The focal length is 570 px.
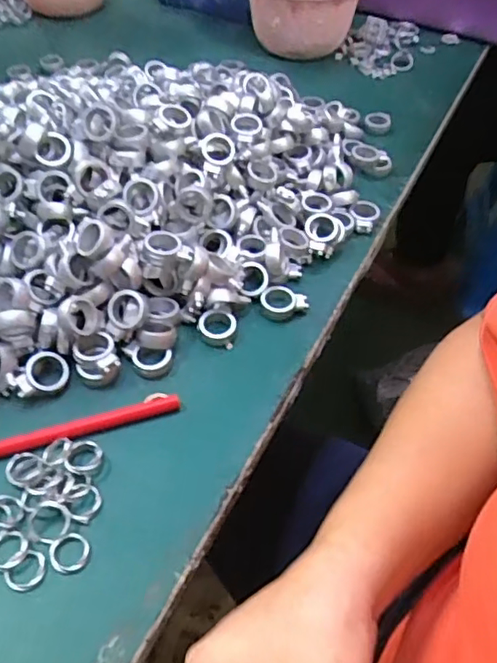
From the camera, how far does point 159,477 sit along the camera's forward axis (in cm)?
32.9

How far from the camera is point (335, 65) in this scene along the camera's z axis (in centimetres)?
64.2

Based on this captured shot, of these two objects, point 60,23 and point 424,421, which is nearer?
point 424,421

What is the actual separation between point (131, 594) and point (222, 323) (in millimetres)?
185

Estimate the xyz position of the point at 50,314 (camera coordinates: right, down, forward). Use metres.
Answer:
(-0.130, -0.012, 0.369)

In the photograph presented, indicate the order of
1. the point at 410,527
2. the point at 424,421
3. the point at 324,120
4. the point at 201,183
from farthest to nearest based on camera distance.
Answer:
1. the point at 324,120
2. the point at 201,183
3. the point at 424,421
4. the point at 410,527

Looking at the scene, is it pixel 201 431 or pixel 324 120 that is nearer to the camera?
pixel 201 431

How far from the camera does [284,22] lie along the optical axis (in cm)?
61.5

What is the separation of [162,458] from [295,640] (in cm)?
13.6

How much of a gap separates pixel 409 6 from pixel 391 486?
594 millimetres

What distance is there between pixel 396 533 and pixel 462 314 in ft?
3.89

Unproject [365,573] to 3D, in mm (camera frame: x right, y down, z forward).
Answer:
(51, 105, 252)

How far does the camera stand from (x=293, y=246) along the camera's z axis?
1.421 ft

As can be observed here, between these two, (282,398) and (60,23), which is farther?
(60,23)

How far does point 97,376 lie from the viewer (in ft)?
1.18

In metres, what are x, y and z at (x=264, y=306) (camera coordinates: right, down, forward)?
(0.011, -0.018, 0.405)

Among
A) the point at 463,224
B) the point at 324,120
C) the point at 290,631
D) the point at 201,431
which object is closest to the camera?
the point at 290,631

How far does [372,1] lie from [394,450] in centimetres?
58.0

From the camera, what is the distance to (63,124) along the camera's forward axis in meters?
0.41

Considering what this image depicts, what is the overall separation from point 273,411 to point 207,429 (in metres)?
0.04

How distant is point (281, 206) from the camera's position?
1.458ft

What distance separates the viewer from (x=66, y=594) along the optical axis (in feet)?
0.94

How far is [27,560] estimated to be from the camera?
0.29m
